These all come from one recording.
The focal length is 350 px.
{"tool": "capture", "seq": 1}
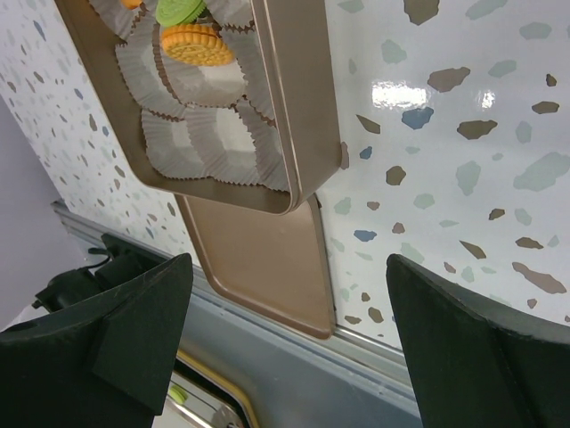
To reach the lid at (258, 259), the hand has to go left.
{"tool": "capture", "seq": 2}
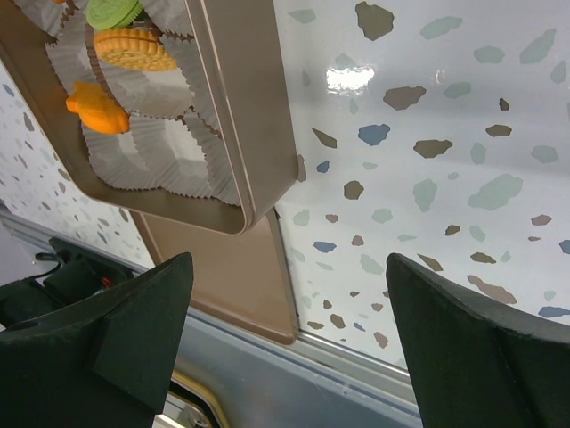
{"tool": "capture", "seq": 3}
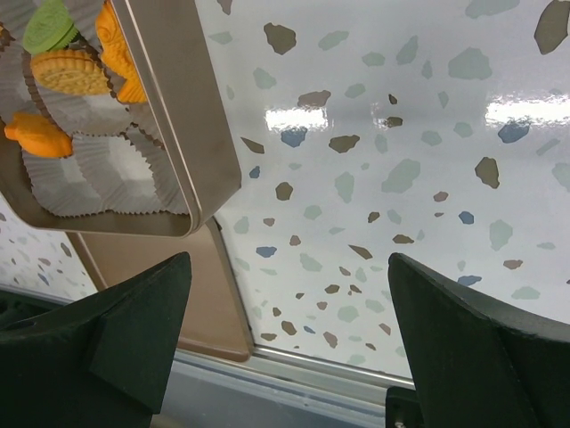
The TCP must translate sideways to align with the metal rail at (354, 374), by 2.4 inches right.
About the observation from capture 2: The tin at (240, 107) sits 3.1 inches from the gripper's fingertips.
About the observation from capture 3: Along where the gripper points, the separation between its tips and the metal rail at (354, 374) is 0.6 inches.
